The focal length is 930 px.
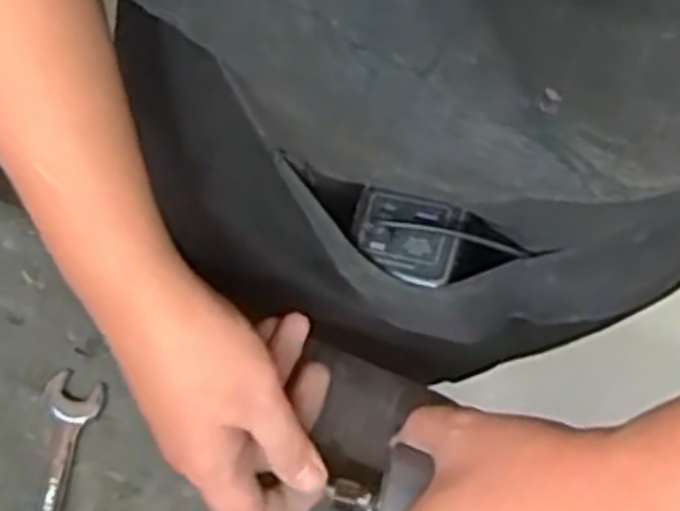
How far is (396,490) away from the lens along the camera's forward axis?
0.454 metres

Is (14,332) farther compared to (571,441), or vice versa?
(14,332)

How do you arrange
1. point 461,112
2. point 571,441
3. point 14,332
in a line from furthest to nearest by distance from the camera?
point 14,332
point 571,441
point 461,112

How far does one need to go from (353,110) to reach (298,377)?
0.258m

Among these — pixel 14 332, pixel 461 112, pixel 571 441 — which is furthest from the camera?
pixel 14 332

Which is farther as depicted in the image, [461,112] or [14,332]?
[14,332]

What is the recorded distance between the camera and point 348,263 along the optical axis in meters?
0.437

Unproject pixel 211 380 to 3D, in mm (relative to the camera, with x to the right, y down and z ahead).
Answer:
(-61, 59, 435)

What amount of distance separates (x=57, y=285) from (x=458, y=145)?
0.347 metres

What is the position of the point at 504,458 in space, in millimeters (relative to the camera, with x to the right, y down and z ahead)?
(71, 90, 423)

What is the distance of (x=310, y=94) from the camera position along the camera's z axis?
0.880ft

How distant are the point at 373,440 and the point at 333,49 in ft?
1.044

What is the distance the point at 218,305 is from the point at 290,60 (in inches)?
7.89

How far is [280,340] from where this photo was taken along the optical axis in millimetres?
502

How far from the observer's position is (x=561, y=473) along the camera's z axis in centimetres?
40.4

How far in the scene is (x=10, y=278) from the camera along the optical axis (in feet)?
1.791

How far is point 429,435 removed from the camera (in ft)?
1.525

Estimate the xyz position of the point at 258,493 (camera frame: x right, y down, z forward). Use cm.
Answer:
(-4.3, 12.2, 47.6)

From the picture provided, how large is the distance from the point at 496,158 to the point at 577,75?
2.60 inches

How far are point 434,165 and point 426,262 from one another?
14.7 cm

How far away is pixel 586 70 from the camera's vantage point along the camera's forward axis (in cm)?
19.9

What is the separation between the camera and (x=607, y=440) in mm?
402
